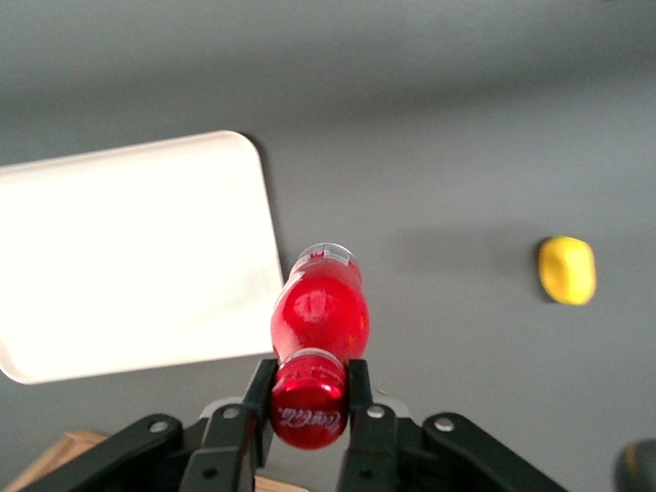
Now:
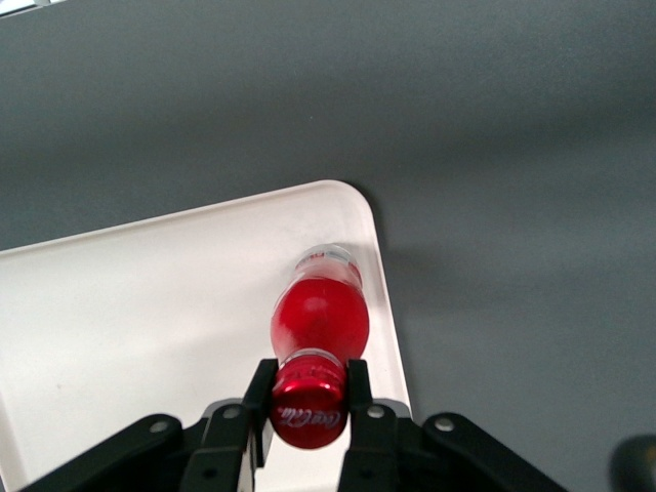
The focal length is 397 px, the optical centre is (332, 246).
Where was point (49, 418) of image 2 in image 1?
[22, 297]
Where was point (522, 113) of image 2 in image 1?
[361, 92]
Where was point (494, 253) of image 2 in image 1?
[341, 188]
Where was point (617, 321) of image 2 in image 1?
[421, 238]
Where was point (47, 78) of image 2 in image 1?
[16, 38]
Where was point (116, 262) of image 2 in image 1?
[73, 183]
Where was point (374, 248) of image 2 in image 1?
[259, 180]
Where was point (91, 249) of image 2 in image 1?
[54, 172]
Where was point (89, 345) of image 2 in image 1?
[53, 244]
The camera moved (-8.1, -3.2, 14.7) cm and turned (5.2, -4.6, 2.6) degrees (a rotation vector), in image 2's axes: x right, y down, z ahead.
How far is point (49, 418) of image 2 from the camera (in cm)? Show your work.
In image 1: (22, 297)
Lens distortion: small
Corrected for the turn = (22, 297) rotated by (-5.2, 4.6, -2.6) degrees = (69, 343)
Parallax in y = 343 - 418 = -75 px
Pixels from centre = 343 - 246 = 97 px
Depth = (focal length * move down - pixels from centre * move ahead) / parallax = (397 * (-3.2) - 97 * 14.7) / (-75) = (-1270.4 - 1425.9) / (-75) = -2696.3 / (-75) = 36.0 cm
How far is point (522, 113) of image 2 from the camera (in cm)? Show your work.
In image 1: (361, 92)
Lens distortion: small
Corrected for the turn = (361, 92) rotated by (-5.2, 4.6, -2.6) degrees = (386, 129)
Parallax in x = 386 - 522 = -136 px
Pixels from centre = 386 - 332 = 54 px
Depth = (focal length * move right - pixels from centre * move ahead) / parallax = (397 * (-8.1) - 54 * 14.7) / (-136) = (-3215.7 - 793.8) / (-136) = -4009.5 / (-136) = 29.5 cm
